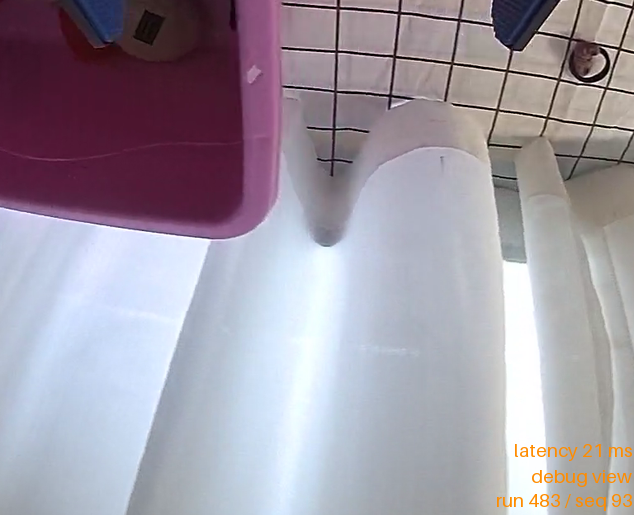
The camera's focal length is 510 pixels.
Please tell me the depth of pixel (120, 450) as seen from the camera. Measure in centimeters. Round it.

Around 29 centimetres

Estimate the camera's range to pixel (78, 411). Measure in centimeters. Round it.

Around 30 centimetres

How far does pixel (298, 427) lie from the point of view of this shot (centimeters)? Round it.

Around 34 centimetres

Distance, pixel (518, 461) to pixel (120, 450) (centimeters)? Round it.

Around 25 centimetres

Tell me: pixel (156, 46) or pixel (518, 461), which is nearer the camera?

Pixel (518, 461)

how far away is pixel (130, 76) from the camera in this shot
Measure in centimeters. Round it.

Around 36 centimetres

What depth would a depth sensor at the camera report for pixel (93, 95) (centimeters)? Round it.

Around 35 centimetres

